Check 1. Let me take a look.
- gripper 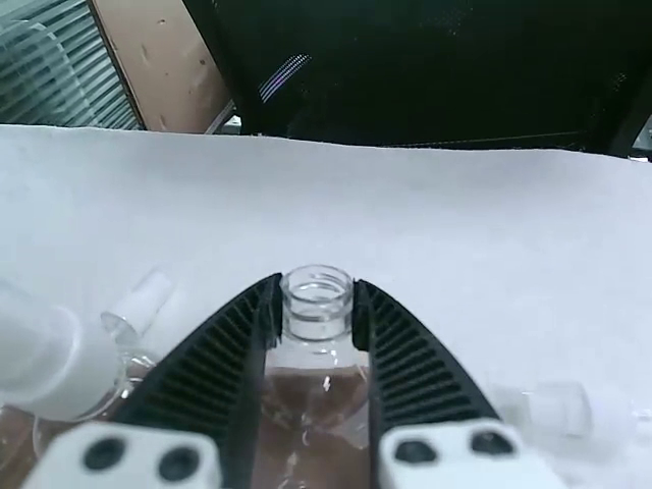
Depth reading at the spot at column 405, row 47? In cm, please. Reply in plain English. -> Along the camera's viewing axis, the spot at column 405, row 47 is 44.3 cm out.
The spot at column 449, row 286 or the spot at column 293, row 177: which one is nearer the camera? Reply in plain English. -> Between the spot at column 449, row 286 and the spot at column 293, row 177, the lens is nearest to the spot at column 449, row 286.
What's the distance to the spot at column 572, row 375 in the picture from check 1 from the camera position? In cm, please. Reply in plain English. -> The distance between the camera and the spot at column 572, row 375 in the picture from check 1 comes out to 22.4 cm.
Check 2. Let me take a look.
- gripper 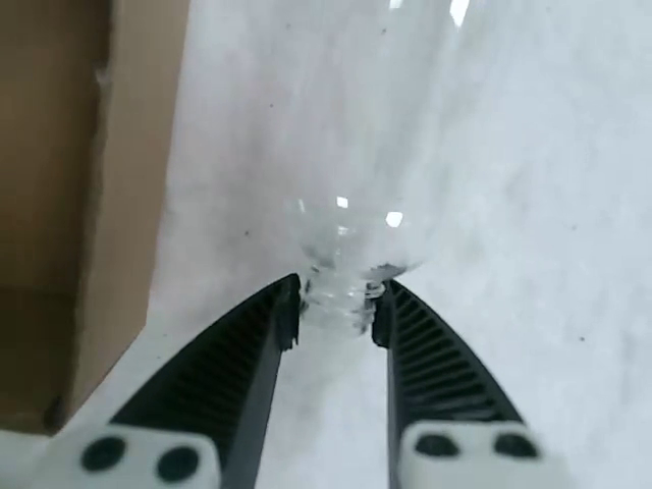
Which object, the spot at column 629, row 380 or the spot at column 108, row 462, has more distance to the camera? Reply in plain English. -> Of the spot at column 629, row 380 and the spot at column 108, row 462, the more distant from the viewpoint is the spot at column 629, row 380.
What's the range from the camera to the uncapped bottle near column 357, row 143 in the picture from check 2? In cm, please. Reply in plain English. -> The camera is separated from the uncapped bottle near column 357, row 143 in the picture from check 2 by 14.6 cm.
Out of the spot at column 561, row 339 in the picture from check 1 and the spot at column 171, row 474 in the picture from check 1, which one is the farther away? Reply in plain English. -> Looking at the spot at column 561, row 339 in the picture from check 1 and the spot at column 171, row 474 in the picture from check 1, the one further back is the spot at column 561, row 339 in the picture from check 1.
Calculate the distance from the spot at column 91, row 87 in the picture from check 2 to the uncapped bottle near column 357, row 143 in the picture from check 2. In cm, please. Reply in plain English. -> The actual distance between the spot at column 91, row 87 in the picture from check 2 and the uncapped bottle near column 357, row 143 in the picture from check 2 is close to 8.2 cm.
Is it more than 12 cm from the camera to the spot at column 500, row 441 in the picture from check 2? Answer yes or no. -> No
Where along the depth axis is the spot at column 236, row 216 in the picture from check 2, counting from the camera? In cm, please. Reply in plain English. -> From the lens, the spot at column 236, row 216 in the picture from check 2 is about 14.7 cm away.
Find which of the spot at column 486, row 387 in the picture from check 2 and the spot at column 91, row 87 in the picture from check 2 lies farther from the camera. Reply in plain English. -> In terms of distance to the camera, between the spot at column 486, row 387 in the picture from check 2 and the spot at column 91, row 87 in the picture from check 2 the larger belongs to the spot at column 91, row 87 in the picture from check 2.
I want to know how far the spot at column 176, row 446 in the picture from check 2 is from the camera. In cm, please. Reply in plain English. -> By my estimate, the spot at column 176, row 446 in the picture from check 2 is 7.5 cm from the camera.
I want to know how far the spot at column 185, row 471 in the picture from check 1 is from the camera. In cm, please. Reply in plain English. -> The depth of the spot at column 185, row 471 in the picture from check 1 is 7.4 cm.
